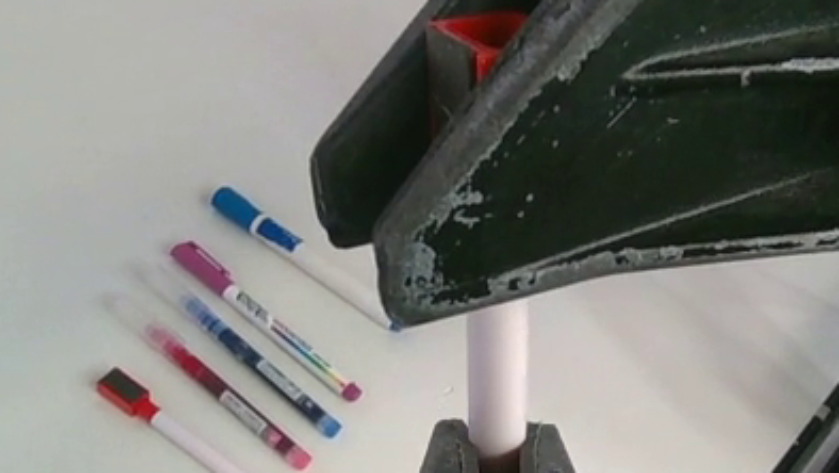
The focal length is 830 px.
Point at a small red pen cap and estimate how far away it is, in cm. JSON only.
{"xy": [118, 386], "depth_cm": 42.1}
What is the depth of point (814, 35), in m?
0.10
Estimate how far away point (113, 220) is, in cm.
48.8
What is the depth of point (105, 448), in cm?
41.1
